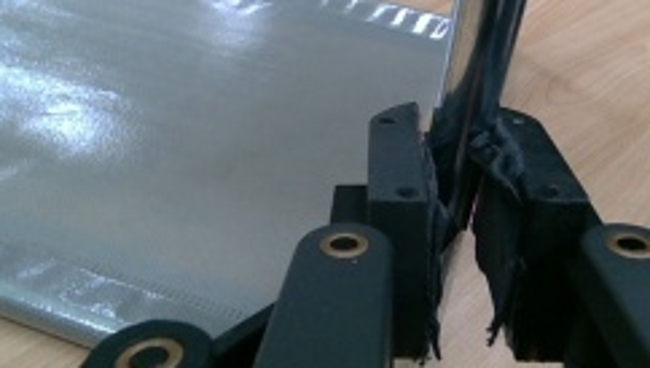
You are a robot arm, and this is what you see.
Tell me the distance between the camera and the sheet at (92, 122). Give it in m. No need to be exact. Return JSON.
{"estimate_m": 0.26}

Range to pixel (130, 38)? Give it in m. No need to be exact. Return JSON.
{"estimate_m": 0.31}

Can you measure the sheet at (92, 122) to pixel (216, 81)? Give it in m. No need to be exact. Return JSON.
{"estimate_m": 0.06}

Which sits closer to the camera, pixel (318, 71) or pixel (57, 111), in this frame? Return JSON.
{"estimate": "pixel (57, 111)"}

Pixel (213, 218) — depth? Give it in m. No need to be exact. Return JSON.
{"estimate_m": 0.22}

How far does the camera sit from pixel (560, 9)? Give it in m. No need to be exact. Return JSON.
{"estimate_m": 0.41}

